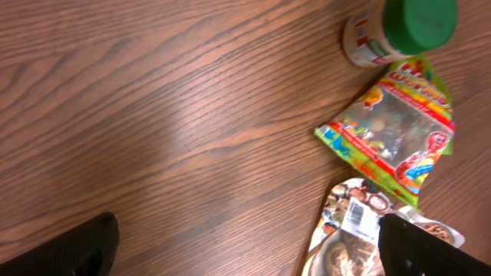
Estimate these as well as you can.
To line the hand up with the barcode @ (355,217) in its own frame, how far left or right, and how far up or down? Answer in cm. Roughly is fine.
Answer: Right: 12 cm and down: 13 cm.
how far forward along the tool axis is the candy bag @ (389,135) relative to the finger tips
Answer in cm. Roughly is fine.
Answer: 17 cm.
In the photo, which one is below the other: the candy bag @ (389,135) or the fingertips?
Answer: The fingertips.
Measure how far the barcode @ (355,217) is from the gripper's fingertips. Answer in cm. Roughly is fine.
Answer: 23 cm.
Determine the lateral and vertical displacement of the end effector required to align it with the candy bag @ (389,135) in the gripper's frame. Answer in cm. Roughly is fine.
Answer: Right: 15 cm and down: 4 cm.
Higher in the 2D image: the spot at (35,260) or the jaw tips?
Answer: The jaw tips.
